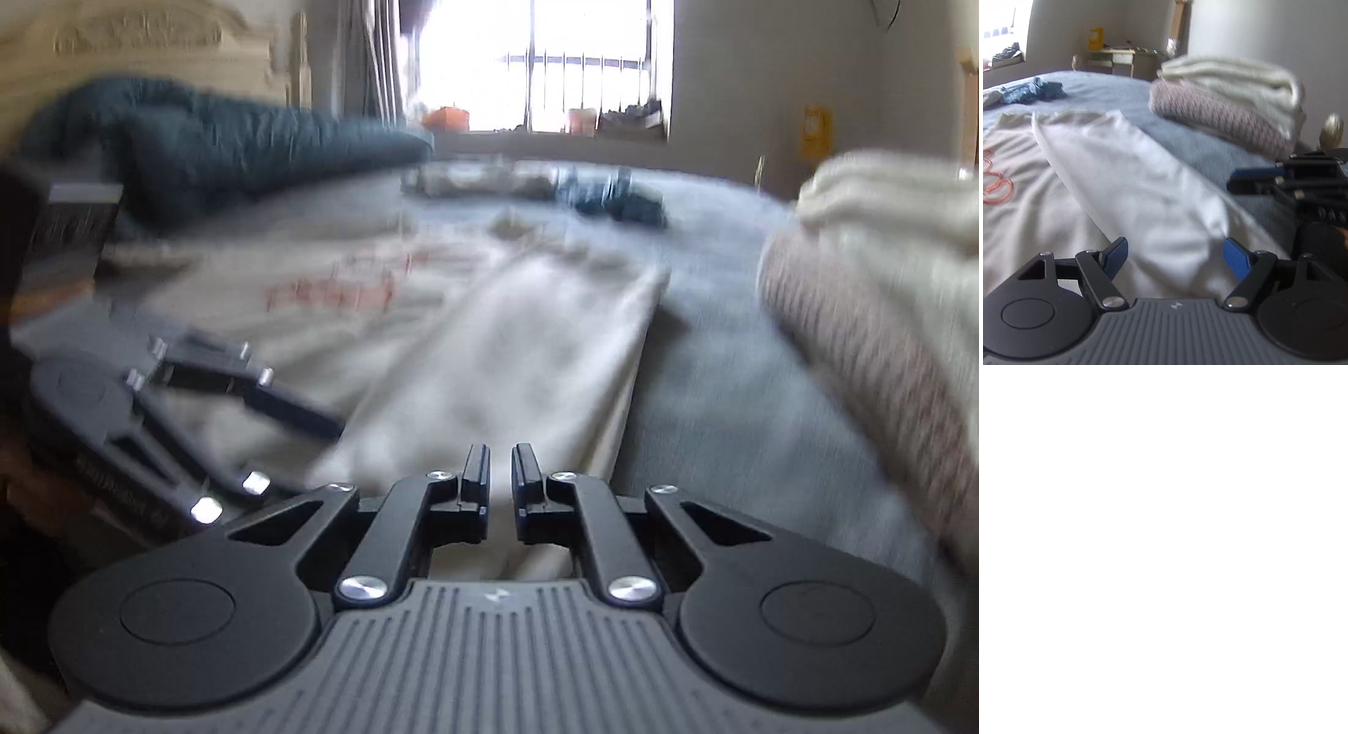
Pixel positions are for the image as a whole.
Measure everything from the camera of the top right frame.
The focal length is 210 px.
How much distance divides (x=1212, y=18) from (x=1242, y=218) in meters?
2.01

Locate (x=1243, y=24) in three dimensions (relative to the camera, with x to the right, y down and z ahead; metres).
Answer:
(0.636, -1.359, 1.305)

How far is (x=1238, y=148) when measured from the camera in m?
0.37

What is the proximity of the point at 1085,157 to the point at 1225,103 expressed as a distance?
265mm

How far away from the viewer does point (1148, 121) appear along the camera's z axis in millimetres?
431

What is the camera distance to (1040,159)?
0.835ft

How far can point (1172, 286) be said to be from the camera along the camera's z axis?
142 mm

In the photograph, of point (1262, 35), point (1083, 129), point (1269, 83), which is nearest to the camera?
point (1269, 83)

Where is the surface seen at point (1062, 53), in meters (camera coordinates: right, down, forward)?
(-1.112, -1.383, 1.724)

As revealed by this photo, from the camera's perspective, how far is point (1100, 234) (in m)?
0.17

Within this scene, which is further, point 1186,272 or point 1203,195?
point 1203,195

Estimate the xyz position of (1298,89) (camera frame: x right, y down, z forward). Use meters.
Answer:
(0.203, -0.148, 0.254)

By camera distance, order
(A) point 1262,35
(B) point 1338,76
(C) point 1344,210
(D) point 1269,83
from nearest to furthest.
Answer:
1. (C) point 1344,210
2. (D) point 1269,83
3. (B) point 1338,76
4. (A) point 1262,35

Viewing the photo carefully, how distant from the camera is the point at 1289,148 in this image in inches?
13.01

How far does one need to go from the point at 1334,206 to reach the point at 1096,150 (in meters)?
0.28

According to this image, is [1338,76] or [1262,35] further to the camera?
[1262,35]

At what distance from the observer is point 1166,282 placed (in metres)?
0.14

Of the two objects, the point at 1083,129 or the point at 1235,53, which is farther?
the point at 1235,53

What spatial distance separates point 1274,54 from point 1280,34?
0.628 feet

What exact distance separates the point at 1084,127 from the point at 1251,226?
1.030 ft

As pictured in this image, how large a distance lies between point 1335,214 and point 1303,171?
0.240 ft

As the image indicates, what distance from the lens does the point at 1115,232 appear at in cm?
17.3

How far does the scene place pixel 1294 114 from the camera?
0.28 m
